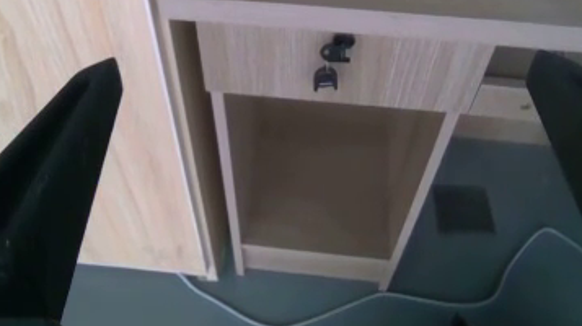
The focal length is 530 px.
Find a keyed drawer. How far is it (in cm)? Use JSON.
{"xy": [419, 75], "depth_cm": 55.4}
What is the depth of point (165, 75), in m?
0.581
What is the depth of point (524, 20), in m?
0.475
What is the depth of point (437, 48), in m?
0.520
